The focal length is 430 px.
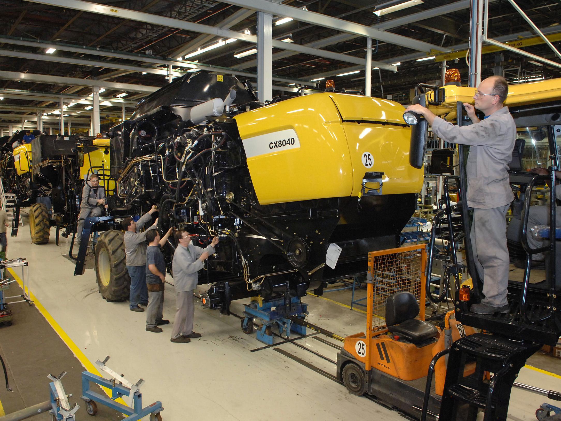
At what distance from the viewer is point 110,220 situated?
7477mm

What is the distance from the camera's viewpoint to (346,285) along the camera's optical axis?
7.53 meters

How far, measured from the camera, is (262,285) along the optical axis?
15.0 feet

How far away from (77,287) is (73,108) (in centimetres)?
1905

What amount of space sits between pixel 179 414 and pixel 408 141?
313 centimetres

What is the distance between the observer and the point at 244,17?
919 cm

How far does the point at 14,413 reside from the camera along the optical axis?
294cm

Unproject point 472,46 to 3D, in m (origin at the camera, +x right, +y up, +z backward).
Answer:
(1.57, 1.34, -3.44)

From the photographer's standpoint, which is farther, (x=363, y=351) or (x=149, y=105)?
(x=149, y=105)

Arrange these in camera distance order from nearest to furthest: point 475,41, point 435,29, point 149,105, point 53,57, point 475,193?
1. point 475,193
2. point 475,41
3. point 149,105
4. point 435,29
5. point 53,57

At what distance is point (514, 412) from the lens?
3.64 meters

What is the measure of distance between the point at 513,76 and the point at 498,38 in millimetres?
5520

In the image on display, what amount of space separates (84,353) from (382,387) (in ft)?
10.9

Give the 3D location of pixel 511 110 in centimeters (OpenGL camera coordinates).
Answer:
(151, 65, -275)

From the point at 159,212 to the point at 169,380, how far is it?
2253mm

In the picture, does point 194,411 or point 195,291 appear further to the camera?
point 195,291

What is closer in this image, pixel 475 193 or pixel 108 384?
pixel 475 193

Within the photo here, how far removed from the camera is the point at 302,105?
3557 mm

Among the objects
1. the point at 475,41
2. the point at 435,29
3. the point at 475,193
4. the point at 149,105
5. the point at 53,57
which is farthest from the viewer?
the point at 53,57

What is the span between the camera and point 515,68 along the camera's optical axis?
12.2m

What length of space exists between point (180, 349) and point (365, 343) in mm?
2298

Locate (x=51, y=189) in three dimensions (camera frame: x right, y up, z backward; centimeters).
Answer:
(-608, 55, -1155)

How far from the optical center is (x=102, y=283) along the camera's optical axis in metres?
6.97
